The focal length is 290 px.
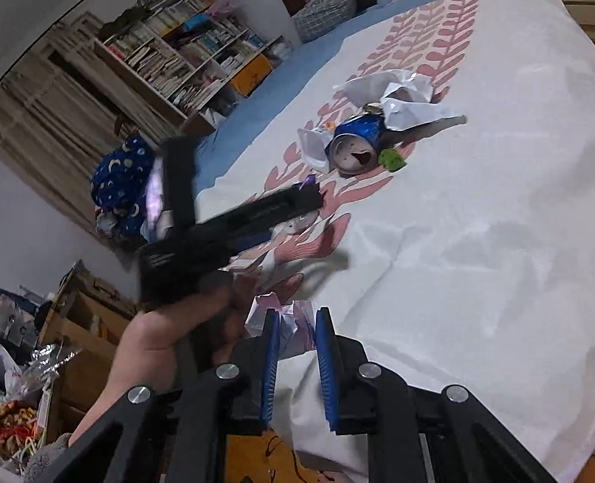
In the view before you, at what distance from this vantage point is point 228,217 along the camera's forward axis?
187mm

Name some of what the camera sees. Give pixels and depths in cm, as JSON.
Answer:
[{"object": "bookshelf", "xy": [183, 51], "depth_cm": 194.7}, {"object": "can", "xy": [354, 140], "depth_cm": 31.2}]

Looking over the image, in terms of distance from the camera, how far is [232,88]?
2.048 meters

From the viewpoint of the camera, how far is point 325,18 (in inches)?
55.40

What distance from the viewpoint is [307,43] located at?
163.6 centimetres

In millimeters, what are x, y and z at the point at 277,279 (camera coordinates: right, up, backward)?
(-18, -35, -258)

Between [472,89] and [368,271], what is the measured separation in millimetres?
289

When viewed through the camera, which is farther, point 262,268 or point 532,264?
point 262,268

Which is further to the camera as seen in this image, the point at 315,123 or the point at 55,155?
the point at 55,155

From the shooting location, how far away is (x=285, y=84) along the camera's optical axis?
1.158 m

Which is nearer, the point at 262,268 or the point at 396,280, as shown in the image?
the point at 396,280

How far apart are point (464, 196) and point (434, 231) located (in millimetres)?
40

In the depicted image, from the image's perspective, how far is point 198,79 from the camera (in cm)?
210.7

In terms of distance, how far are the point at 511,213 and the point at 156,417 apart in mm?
219

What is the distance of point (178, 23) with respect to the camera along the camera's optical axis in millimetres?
1868

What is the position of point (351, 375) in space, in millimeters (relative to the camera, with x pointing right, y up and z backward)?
(16, -39, -77)

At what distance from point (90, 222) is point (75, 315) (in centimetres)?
86.1

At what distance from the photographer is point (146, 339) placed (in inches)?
6.47
